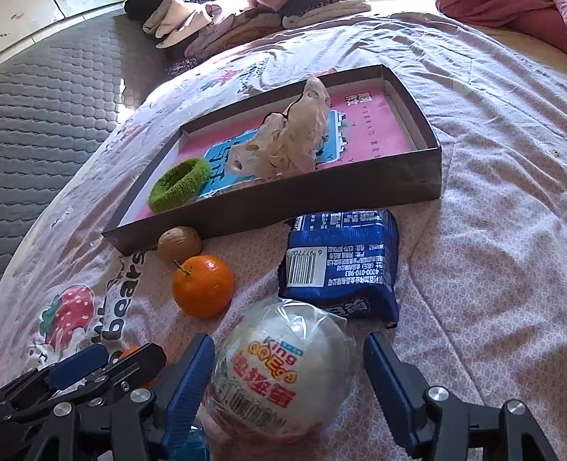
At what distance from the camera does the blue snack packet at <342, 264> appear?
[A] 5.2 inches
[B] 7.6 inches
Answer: A
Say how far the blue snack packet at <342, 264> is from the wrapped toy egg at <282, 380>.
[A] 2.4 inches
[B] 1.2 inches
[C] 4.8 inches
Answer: A
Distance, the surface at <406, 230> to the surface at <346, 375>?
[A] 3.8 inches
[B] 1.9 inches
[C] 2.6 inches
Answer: A
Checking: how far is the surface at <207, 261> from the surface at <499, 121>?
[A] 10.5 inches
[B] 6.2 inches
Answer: A
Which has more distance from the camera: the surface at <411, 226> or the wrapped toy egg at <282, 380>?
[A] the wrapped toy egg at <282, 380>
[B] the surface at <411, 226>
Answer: B
